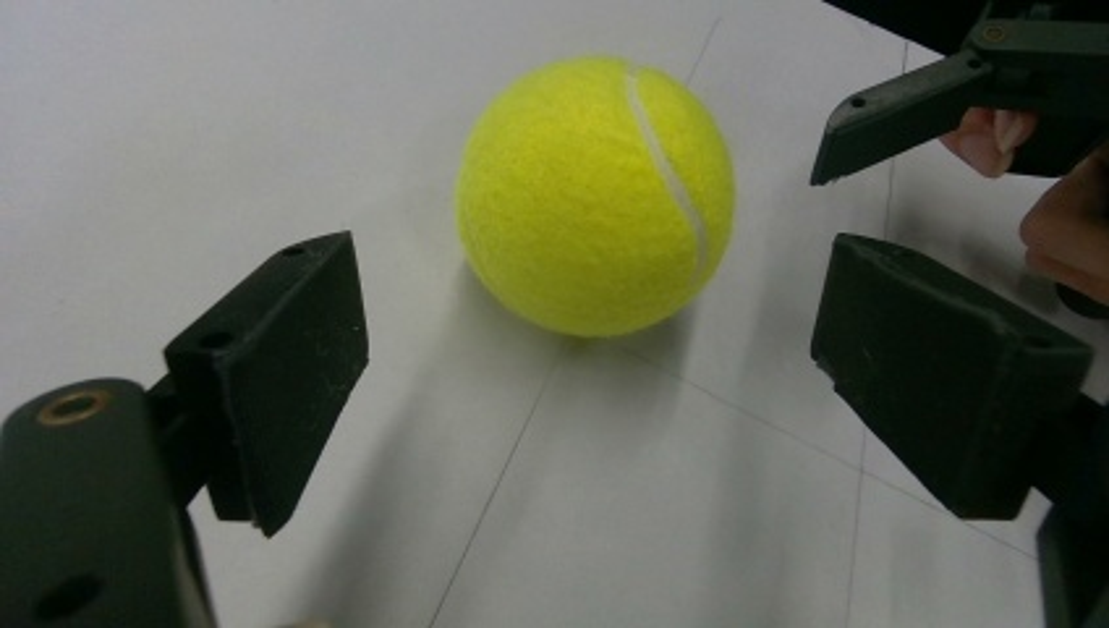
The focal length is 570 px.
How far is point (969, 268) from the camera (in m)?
0.221
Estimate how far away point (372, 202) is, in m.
0.167
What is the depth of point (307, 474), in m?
0.086
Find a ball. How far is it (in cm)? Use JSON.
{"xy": [595, 197], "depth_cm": 11.1}
